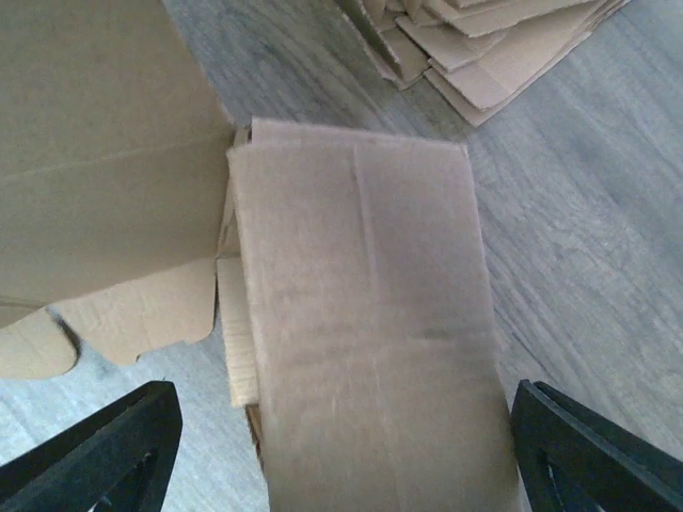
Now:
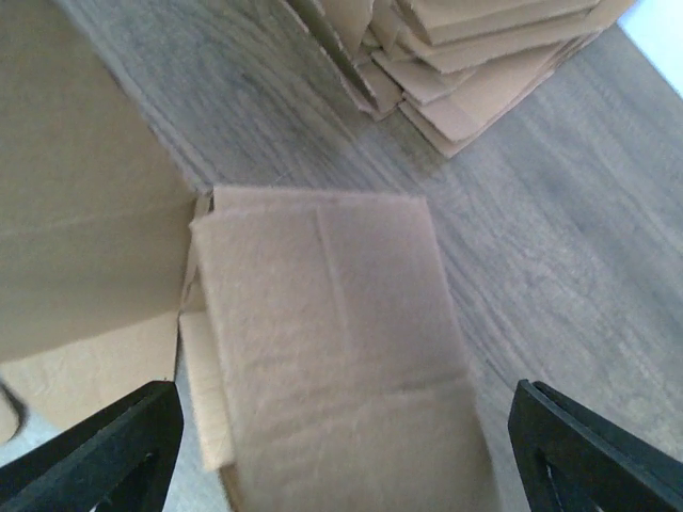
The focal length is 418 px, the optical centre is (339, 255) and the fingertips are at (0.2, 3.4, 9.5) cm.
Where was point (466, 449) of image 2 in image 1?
[485, 401]
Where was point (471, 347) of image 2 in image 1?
[497, 319]
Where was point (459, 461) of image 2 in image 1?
[476, 411]
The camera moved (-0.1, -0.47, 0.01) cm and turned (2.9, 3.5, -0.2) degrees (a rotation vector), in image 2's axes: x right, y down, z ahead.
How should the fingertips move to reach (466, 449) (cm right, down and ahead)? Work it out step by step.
Match in image 1: (485, 401)
Lens distortion: small
With the camera's turn undone = (485, 401) rotated by (-2.9, -3.5, 0.2) degrees = (459, 423)
Disparity in y = 423 - 449 = -26 px
Pixels from centre = 423 - 255 = 168 px
Depth = (focal length × move down - pixels from centre × move ahead) / disparity = (418 × (-0.47) - 168 × 0.01) / (-26) = (-196.46 - 1.68) / (-26) = -198.14 / (-26) = 7.6 cm
Right of the camera = (x - centre x) × depth / focal length = (466 - 339) × 7.6 / 418 = 2.3 cm
Down from the camera = (y - centre y) × depth / focal length = (449 - 255) × 7.6 / 418 = 3.5 cm
Offset = (right, down, depth) - fingertips = (2.3, 3.5, 7.6) - (0.2, 3.4, 9.5) = (2.1, 0.1, -1.9) cm
Is that point where the fingertips would close? maybe
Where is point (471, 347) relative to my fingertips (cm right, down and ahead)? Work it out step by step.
Match in image 1: (497, 319)
Lens distortion: small
With the camera's turn undone = (497, 319) rotated by (-2.9, -3.5, 0.2) degrees = (469, 340)
Disparity in y = 340 - 347 = -7 px, too small to triangulate
Estimated depth ≈ 30.2 cm
Right of the camera = (x - centre x) × depth / focal length = (471 - 339) × 30.2 / 418 = 9.5 cm
Down from the camera = (y - centre y) × depth / focal length = (347 - 255) × 30.2 / 418 = 6.6 cm
Offset = (right, down, depth) - fingertips = (9.5, 6.6, 30.2) - (0.2, 3.4, 9.5) = (9.3, 3.2, 20.7) cm
Is that point where the fingertips would close? no
